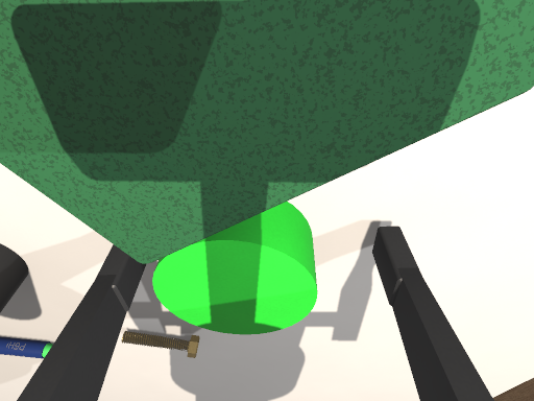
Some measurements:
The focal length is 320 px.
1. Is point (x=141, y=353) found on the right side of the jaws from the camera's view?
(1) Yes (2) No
2
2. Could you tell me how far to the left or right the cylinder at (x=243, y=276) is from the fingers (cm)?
left: 0.4 cm
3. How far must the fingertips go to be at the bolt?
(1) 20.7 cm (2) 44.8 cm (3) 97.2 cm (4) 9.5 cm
4
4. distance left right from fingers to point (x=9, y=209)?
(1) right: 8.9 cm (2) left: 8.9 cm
2
